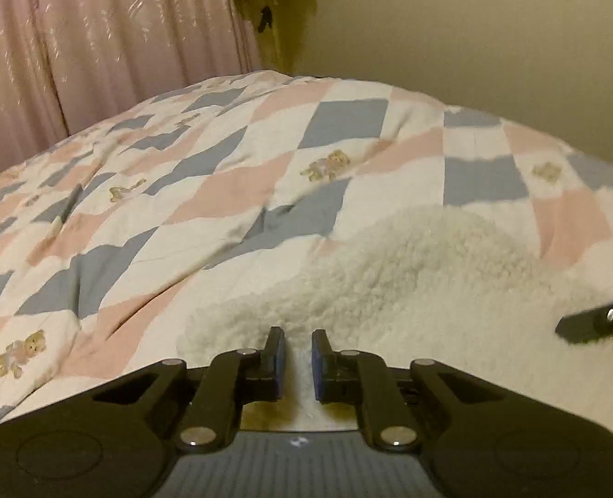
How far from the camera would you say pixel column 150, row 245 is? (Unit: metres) About 0.393 metres.
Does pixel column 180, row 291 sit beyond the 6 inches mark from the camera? Yep.
